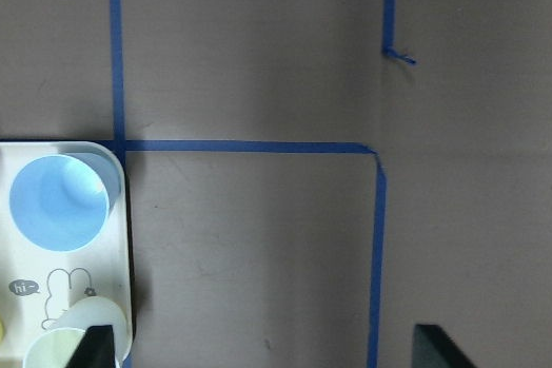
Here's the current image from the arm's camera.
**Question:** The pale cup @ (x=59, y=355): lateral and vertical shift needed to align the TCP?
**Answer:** left 16.7 cm, down 14.9 cm

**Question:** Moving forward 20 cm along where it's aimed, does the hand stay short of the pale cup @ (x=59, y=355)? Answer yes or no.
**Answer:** yes

